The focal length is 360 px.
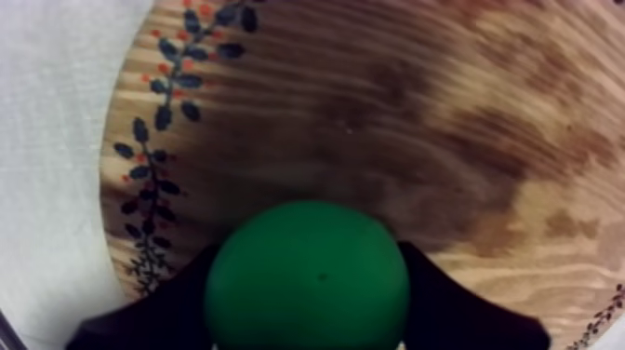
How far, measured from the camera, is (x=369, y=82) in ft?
0.36

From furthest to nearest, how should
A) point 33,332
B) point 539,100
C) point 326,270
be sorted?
point 33,332 > point 539,100 > point 326,270

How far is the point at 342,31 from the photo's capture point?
100mm

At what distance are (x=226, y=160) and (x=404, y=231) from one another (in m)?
0.07

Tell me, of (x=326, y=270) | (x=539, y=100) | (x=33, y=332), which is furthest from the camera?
(x=33, y=332)

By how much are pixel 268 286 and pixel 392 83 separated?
71mm

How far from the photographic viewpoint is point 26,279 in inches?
5.68

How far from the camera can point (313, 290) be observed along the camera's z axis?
0.281 feet

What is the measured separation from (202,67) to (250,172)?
0.124ft

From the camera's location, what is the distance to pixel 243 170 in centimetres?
11.7

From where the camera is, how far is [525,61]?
10.8 centimetres

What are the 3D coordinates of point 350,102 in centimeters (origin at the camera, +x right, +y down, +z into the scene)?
(0.9, -2.3, 11.1)

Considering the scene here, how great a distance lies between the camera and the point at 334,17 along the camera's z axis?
98mm

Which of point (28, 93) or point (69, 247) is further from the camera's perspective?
point (69, 247)

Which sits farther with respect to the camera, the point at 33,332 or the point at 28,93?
the point at 33,332

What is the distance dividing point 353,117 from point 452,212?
2.20 inches

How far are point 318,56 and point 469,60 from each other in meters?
0.05

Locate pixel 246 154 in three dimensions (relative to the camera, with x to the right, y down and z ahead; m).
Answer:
(-0.025, -0.007, 0.115)

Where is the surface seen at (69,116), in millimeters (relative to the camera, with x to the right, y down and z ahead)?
(-93, -22, 108)

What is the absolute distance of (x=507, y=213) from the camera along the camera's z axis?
13.6cm

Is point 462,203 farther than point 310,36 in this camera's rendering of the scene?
Yes

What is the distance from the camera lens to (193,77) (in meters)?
0.10

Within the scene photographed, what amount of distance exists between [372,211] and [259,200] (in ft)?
0.13
